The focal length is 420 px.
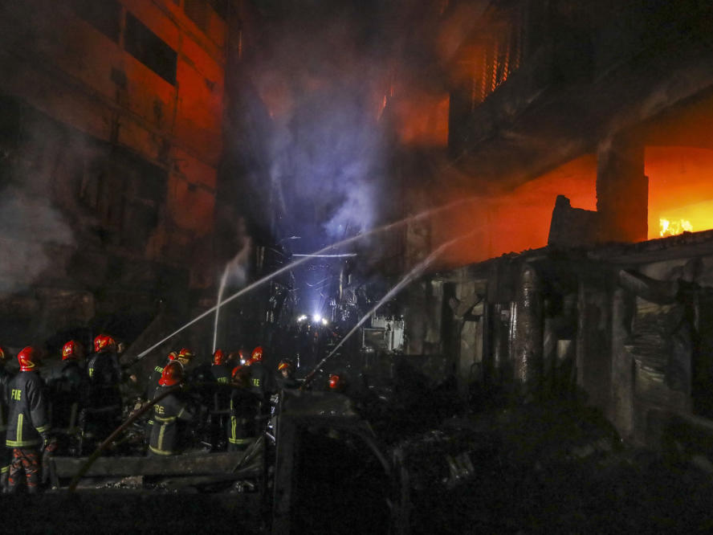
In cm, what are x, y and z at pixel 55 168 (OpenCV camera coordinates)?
(-812, -267, 1109)

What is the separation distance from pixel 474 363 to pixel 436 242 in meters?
5.84

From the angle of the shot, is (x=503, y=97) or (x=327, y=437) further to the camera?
(x=503, y=97)

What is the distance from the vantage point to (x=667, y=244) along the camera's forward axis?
16.7 feet

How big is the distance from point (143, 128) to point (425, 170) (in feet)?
32.6

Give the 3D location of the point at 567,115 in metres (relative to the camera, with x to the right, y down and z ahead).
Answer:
(4.07, -2.94, 8.23)

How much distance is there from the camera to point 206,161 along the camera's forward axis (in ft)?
56.9

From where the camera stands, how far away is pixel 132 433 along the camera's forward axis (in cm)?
869

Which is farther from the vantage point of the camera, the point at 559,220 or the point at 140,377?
the point at 140,377

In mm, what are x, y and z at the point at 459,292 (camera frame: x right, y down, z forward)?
(2776, 662, 11402)

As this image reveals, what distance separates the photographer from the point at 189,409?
20.1 ft

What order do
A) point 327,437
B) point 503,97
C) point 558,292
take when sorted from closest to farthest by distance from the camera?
point 327,437
point 558,292
point 503,97

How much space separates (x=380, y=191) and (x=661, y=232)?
12358 mm

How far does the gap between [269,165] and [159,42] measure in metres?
11.9

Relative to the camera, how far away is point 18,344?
10.0m

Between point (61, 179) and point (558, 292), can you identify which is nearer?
point (558, 292)

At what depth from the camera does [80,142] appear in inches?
469

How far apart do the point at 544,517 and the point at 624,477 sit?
117 cm

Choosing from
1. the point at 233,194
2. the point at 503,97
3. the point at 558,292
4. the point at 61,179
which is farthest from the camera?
the point at 233,194

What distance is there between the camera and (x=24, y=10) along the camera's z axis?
10216 millimetres

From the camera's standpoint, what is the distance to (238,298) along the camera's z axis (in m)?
19.4

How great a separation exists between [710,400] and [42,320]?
13.4m

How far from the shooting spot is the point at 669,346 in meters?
5.34
